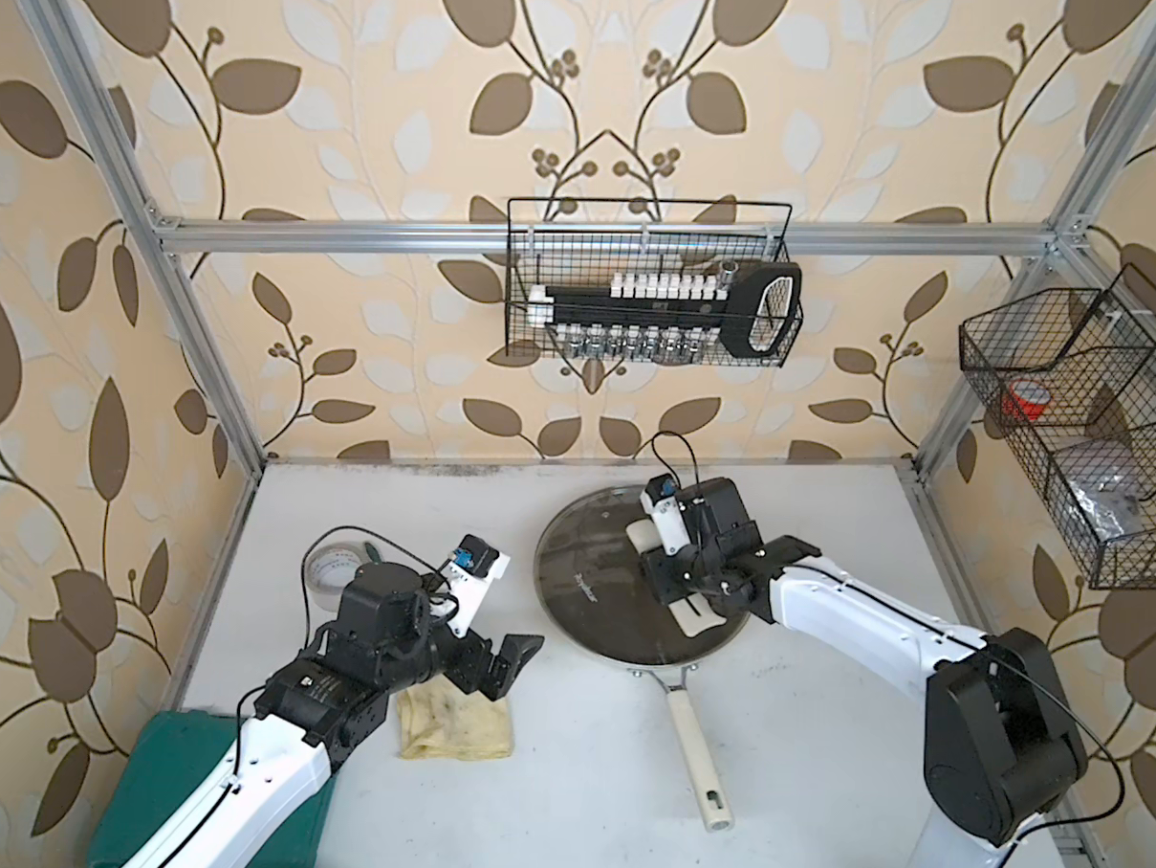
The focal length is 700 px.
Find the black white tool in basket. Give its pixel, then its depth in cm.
(641, 312), 84.7 cm
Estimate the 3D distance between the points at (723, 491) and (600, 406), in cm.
49.3
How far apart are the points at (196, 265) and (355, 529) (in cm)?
61.7
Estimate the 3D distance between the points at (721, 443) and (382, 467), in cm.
59.3
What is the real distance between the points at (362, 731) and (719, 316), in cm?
63.1
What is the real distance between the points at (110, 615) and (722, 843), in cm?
80.3
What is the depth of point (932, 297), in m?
1.018
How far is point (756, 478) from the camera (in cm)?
121.8
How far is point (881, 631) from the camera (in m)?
0.556
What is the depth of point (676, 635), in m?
0.859
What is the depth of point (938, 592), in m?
1.071
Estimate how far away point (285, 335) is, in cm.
106.9
